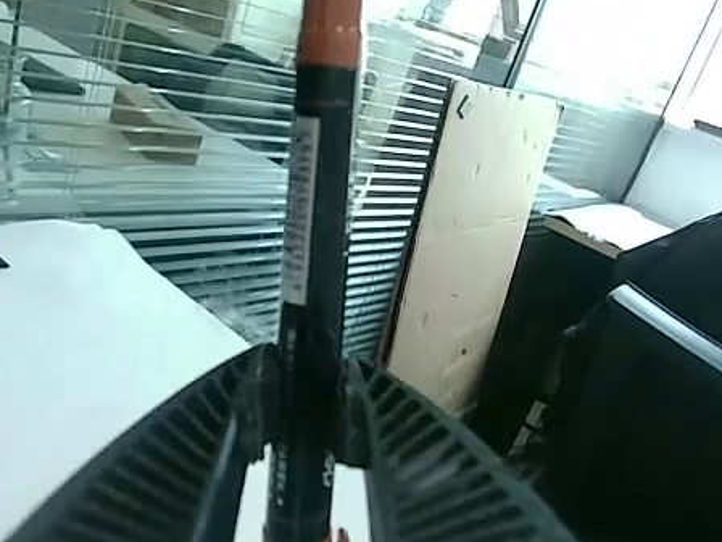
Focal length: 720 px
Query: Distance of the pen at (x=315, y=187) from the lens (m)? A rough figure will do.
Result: Approx. 0.12 metres.
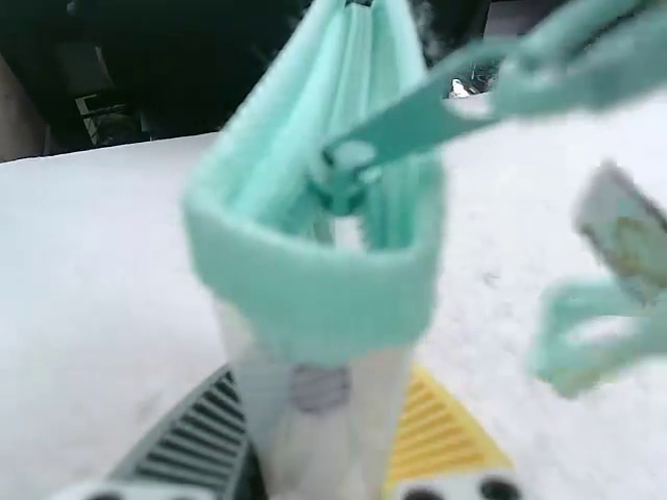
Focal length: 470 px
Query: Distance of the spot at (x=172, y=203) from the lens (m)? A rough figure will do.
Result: Approx. 0.39 metres.
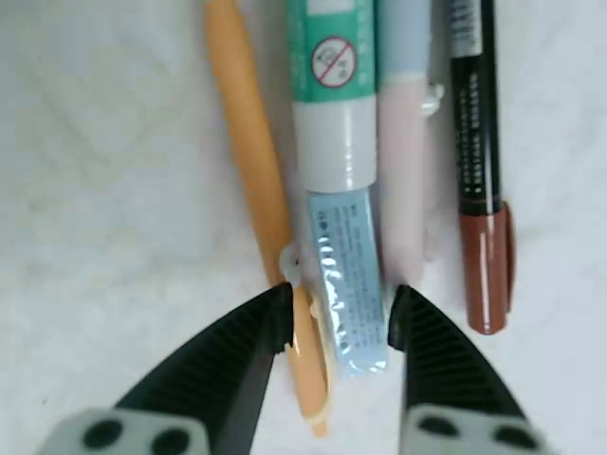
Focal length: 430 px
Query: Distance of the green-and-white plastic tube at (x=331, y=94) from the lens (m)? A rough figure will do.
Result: Approx. 0.12 metres.
